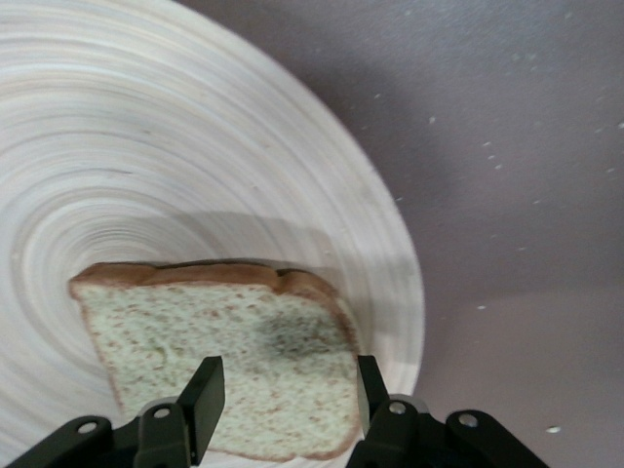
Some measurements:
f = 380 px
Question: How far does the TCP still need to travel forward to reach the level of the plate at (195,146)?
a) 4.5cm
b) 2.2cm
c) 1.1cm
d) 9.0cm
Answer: c)

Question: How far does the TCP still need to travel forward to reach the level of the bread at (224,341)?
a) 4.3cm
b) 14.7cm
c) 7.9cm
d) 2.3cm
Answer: d)

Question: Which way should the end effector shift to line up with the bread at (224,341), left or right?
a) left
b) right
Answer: a)

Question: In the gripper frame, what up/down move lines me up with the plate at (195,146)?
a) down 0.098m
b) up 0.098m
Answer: b)

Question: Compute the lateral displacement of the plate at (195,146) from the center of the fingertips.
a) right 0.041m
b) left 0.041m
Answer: b)

